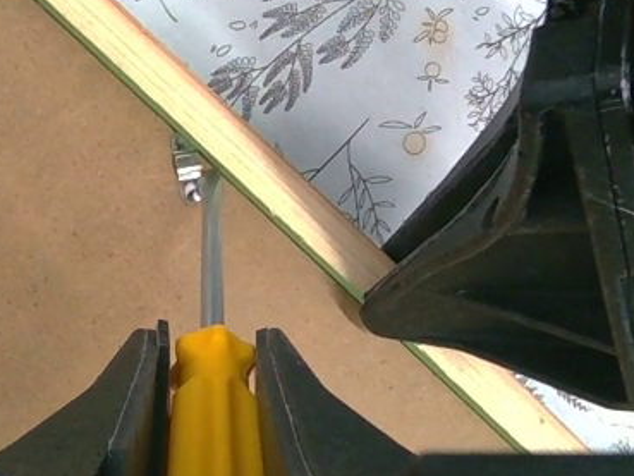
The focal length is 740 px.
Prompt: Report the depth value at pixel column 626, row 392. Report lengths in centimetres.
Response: 19 centimetres.

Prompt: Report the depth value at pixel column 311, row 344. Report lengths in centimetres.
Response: 24 centimetres.

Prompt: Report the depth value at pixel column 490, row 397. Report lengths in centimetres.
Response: 24 centimetres.

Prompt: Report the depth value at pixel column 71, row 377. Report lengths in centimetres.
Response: 21 centimetres.

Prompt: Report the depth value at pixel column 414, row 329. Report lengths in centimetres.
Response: 22 centimetres.

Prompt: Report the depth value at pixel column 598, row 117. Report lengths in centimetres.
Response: 13 centimetres.

